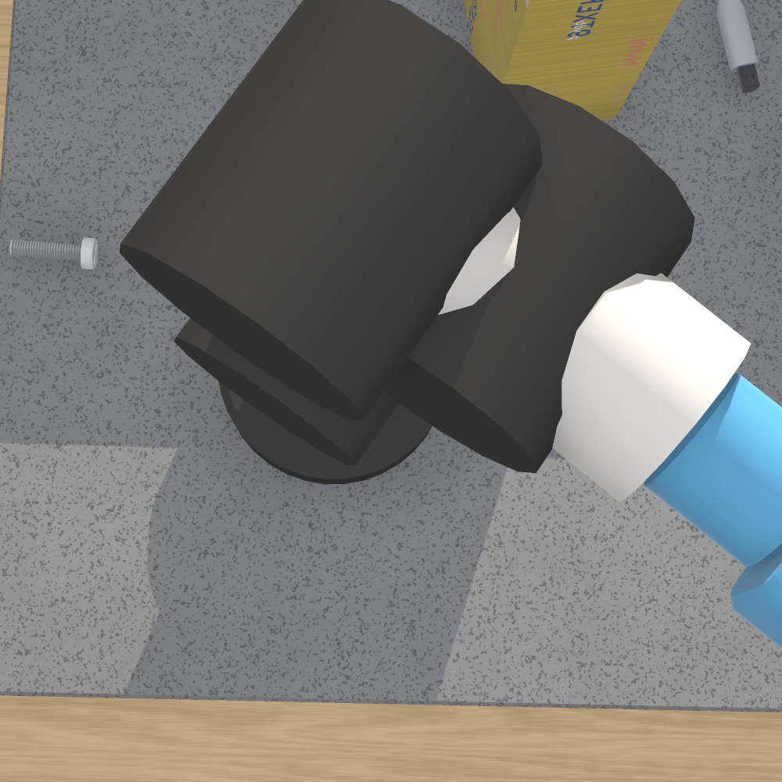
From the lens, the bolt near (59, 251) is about 64.3 cm away.
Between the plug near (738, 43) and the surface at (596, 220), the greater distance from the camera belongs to the plug near (738, 43).
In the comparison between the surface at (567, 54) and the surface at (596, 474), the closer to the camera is the surface at (596, 474).
